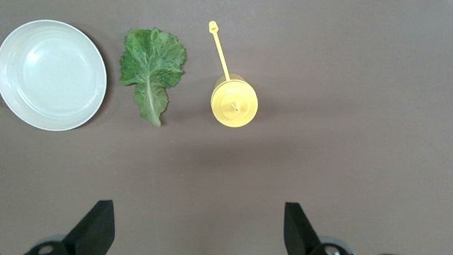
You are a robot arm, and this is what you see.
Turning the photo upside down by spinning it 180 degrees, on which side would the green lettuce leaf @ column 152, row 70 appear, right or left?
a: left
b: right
b: right
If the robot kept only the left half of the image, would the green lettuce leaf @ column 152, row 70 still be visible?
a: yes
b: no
a: yes
